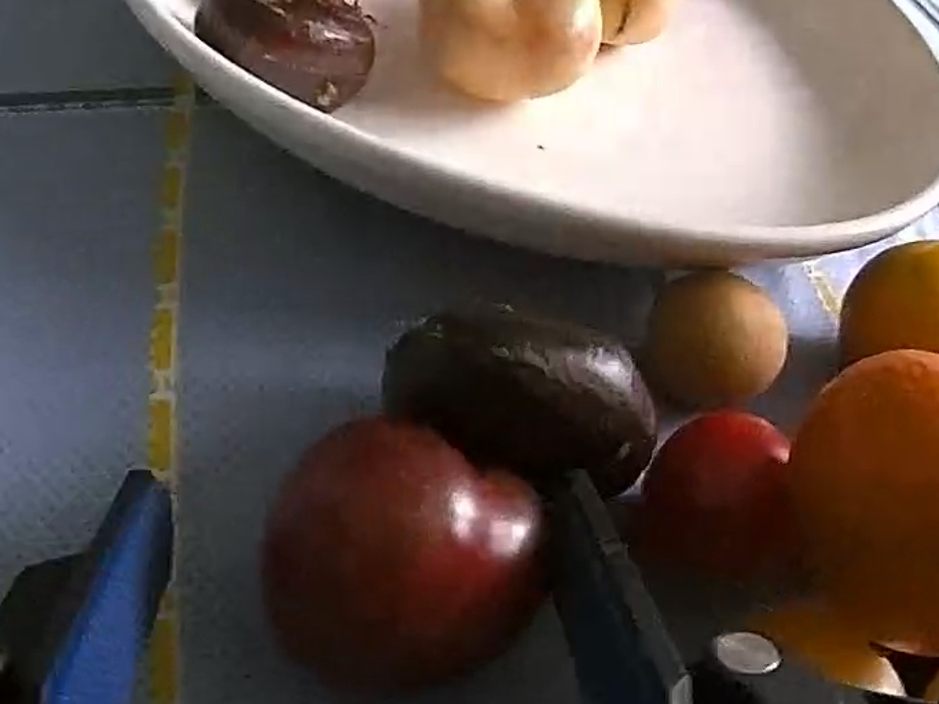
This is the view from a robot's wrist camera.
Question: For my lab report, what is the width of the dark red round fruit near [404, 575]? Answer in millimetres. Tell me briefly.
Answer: 36 millimetres, roughly.

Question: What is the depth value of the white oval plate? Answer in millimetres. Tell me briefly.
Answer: It's 228 millimetres away.

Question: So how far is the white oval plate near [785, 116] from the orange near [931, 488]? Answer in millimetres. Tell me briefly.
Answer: About 170 millimetres apart.

